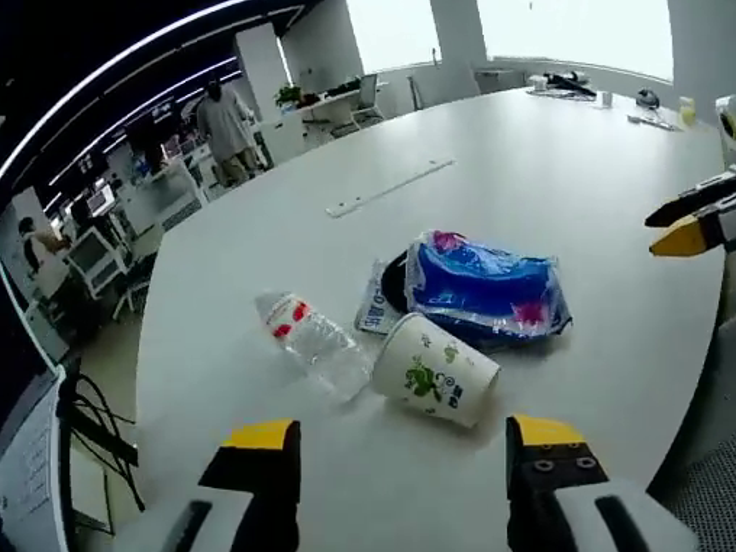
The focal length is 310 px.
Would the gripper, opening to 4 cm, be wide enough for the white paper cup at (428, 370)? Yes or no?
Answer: No
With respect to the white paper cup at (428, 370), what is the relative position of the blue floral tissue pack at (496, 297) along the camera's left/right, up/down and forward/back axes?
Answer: Right: 7 cm, up: 5 cm, forward: 6 cm
